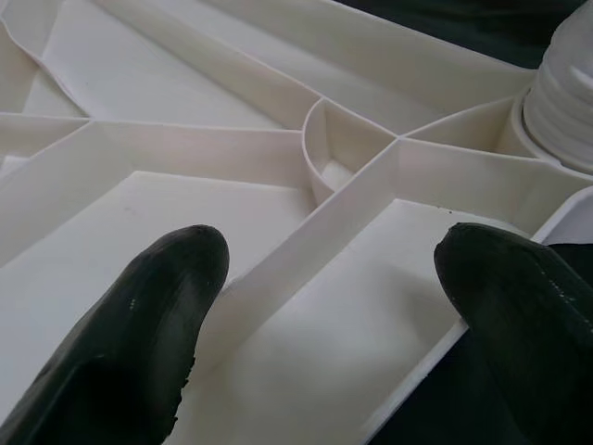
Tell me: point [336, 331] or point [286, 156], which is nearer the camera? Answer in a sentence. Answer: Looking at point [336, 331] and point [286, 156], what sits nearer the lens is point [336, 331].
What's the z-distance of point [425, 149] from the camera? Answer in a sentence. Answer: Looking through the camera, point [425, 149] is about 137mm away.
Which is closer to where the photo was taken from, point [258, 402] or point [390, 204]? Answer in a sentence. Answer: Looking at point [258, 402] and point [390, 204], the camera sits closer to point [258, 402].
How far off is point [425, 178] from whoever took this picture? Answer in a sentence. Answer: Looking through the camera, point [425, 178] is about 142mm away.
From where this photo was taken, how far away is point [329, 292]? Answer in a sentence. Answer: The distance from the camera to point [329, 292] is 129mm.
